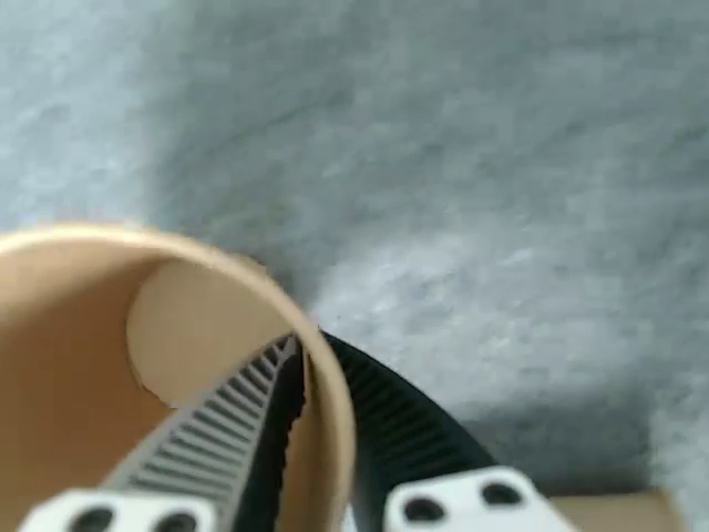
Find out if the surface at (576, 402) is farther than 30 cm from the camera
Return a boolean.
false

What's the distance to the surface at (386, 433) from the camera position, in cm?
about 9.4 cm

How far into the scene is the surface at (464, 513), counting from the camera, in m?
about 0.071 m

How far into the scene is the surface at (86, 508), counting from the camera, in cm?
about 7.1 cm

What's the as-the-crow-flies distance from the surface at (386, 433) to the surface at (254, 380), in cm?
about 3.1 cm

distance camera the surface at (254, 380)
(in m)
about 0.107 m

